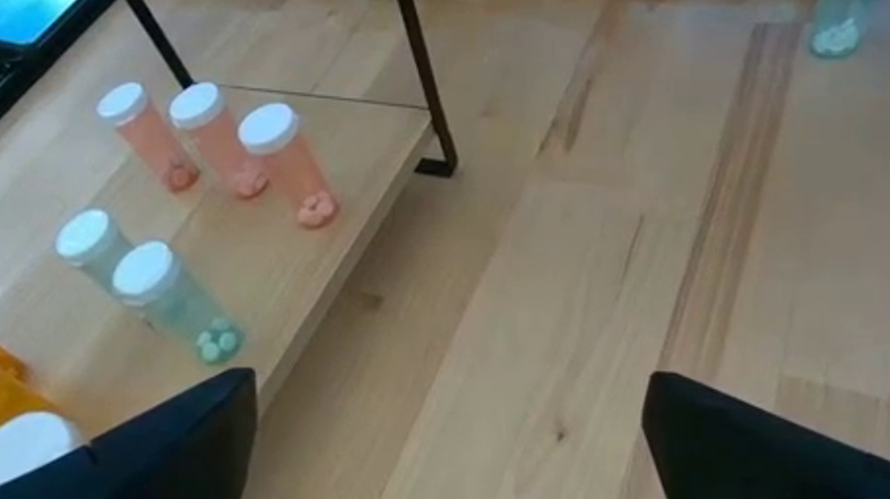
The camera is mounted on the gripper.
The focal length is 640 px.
Which side of the image centre is crowded by the small teal bottle at pixel (847,16), left or right? -> right
Before grasping, the arm should get the small teal bottle at pixel (847,16) into the image centre. Should the camera yaw left or right? -> right
Which direction, right or left, would you tug the white cap at pixel (36,437) to get it farther from the middle of the image? -> left
Someone says the white cap at pixel (36,437) is nearer to the camera than the small teal bottle at pixel (847,16). Are they right? -> yes
